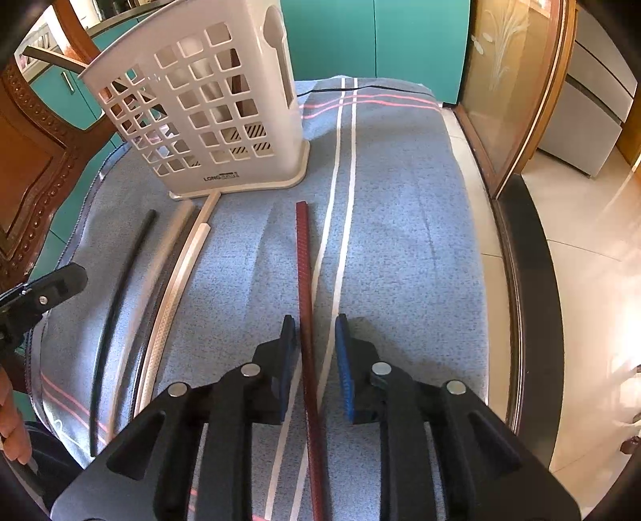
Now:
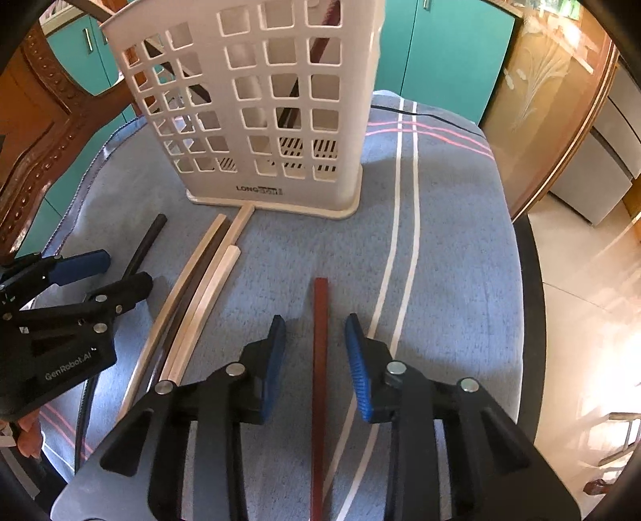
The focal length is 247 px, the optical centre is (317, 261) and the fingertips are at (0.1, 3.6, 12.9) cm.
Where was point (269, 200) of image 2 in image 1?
[230, 184]
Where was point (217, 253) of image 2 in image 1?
[191, 232]
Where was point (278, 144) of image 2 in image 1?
[221, 135]
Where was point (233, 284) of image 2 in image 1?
[205, 253]
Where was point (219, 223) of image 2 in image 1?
[191, 208]
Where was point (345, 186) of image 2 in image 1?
[284, 158]
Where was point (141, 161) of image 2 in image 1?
[131, 176]
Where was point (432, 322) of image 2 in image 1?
[373, 256]
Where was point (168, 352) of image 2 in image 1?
[154, 323]
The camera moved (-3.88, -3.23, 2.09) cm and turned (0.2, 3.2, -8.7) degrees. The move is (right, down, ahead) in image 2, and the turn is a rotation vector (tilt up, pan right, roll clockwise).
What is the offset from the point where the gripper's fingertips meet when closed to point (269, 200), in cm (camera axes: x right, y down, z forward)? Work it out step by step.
Match in image 1: (230, 184)
Lens distortion: too large to triangulate
Depth ≈ 16.3 cm
Right of the camera ≈ -3.3 cm
Down from the camera ≈ -4.2 cm
From the fingertips = (right, down, depth) - fingertips = (-3.3, -4.2, 16.3) - (0.1, 3.6, 12.9) = (-3.4, -7.8, 3.4) cm
Is that point where the fingertips would close? no
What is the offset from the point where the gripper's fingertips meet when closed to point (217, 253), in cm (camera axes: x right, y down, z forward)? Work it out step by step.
Match in image 1: (191, 232)
Lens distortion: too large to triangulate
Depth ≈ 14.5 cm
Right of the camera ≈ -6.2 cm
Down from the camera ≈ -0.5 cm
From the fingertips = (right, down, depth) - fingertips = (-6.2, -0.5, 14.5) - (0.1, 3.6, 12.9) = (-6.3, -4.1, 1.6) cm
Is that point where the fingertips would close? no
